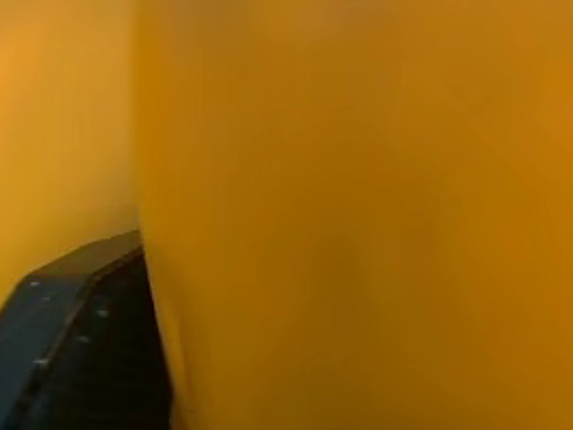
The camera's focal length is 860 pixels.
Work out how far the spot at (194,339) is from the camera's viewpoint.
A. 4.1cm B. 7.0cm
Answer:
B
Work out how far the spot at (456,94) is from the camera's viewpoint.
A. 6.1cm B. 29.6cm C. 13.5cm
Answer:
A
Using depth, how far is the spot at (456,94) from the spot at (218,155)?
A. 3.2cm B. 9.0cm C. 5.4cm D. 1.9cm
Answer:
D
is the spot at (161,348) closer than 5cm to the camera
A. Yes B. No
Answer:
B
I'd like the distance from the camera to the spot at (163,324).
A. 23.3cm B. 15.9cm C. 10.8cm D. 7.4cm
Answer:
D
